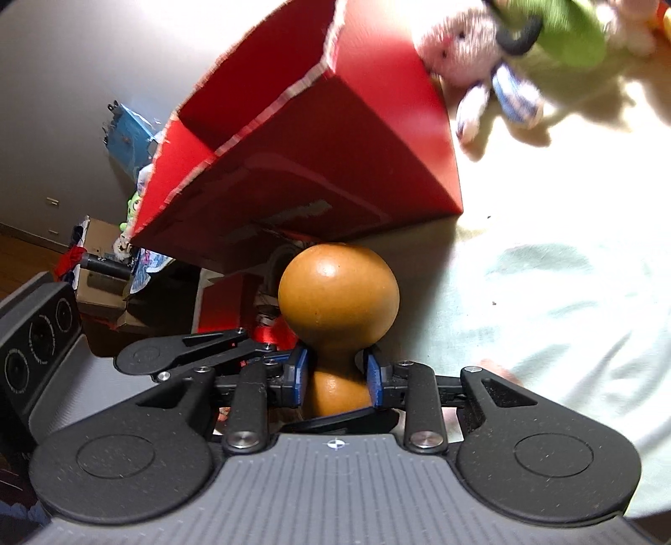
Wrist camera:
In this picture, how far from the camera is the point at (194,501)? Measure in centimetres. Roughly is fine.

4 cm

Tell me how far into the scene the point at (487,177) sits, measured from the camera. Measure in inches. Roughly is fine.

7 in

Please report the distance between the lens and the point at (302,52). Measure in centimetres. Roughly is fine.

22 cm

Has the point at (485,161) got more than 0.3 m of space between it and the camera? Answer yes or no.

No

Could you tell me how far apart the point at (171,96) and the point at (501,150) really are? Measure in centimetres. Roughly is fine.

76 cm

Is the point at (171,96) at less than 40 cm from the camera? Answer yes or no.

No

